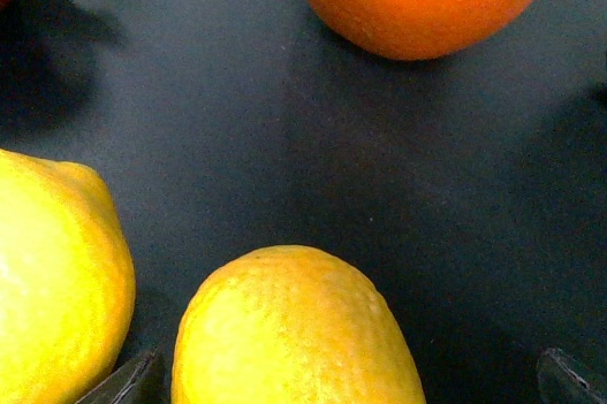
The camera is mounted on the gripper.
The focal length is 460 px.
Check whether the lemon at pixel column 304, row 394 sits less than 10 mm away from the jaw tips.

No.

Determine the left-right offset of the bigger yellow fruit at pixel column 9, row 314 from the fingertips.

That's 0.056 m left.

